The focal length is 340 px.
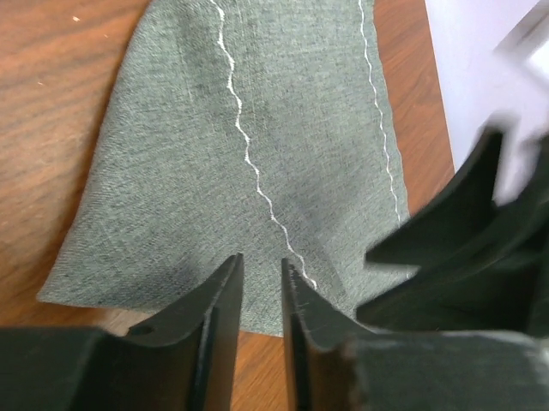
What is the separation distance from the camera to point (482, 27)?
0.46 metres

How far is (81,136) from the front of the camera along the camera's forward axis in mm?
150

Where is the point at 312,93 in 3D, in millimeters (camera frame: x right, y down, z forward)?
(26, -90, 262)

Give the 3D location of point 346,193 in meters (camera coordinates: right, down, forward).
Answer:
(0.059, -0.014, 0.300)

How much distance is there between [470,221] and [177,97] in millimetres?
190

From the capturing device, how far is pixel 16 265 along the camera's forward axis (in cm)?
13.4

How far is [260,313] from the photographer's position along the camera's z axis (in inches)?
8.45

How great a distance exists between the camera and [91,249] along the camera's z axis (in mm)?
145

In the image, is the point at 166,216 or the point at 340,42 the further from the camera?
the point at 340,42

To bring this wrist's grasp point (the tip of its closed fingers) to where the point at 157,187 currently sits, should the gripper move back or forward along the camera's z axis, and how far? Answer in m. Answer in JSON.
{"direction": "forward", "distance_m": 0.024}

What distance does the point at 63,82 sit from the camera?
5.69 inches

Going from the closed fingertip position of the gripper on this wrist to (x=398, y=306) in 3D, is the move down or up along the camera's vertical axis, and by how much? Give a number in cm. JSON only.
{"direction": "down", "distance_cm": 2.6}

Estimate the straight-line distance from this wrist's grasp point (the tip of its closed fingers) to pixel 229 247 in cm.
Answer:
6.3

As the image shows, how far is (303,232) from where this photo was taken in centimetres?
25.7

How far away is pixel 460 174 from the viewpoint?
0.674ft

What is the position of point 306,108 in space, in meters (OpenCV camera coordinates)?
(0.021, -0.078, 0.259)

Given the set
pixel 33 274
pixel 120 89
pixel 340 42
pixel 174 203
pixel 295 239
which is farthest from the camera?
pixel 340 42

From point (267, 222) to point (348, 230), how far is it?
0.333 ft

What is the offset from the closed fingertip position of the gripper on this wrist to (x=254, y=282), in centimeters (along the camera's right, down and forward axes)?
(-0.8, 2.3, 6.7)

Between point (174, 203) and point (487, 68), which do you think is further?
point (487, 68)

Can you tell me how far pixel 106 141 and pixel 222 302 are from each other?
0.333ft

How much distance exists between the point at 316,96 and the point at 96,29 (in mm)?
159

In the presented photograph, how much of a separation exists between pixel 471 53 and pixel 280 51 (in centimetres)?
38.4

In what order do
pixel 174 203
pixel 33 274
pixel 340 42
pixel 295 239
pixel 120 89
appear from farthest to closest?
pixel 340 42
pixel 295 239
pixel 174 203
pixel 120 89
pixel 33 274

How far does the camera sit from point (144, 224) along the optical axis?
0.17 m

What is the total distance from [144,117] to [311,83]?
0.464 ft

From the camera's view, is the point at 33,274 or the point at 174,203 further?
the point at 174,203
